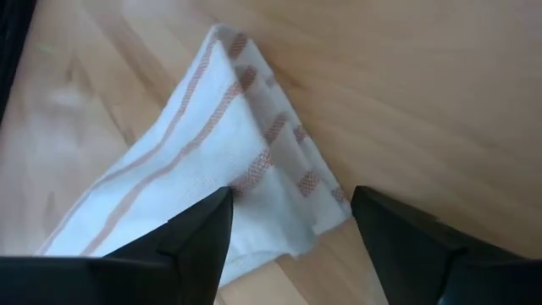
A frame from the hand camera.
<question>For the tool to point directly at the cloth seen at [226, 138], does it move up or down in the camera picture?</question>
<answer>up</answer>
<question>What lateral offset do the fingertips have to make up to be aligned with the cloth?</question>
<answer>1.3 inches left</answer>
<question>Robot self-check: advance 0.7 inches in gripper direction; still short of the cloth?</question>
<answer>yes</answer>
